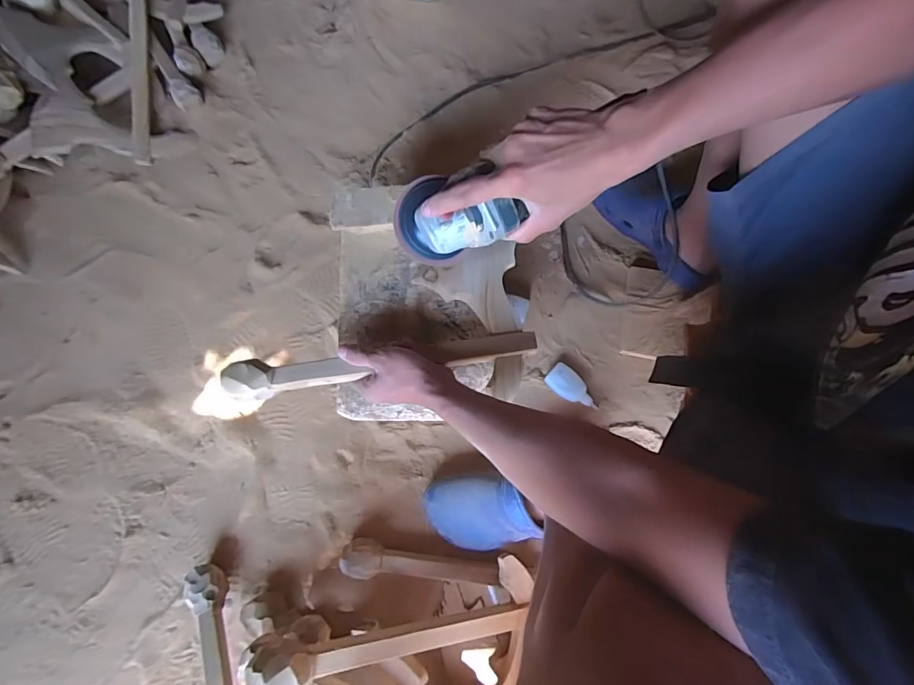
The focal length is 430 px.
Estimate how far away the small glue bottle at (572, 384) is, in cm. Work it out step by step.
Edges: (550, 369), (594, 407)
True size ≈ 9.2 cm
Size in pixels = √((594 − 550)² + (407 − 369)²) = 58 px
Distance from the camera = focal length × true size / size in pixels = 430 × 9.2 / 58 = 68.2 cm
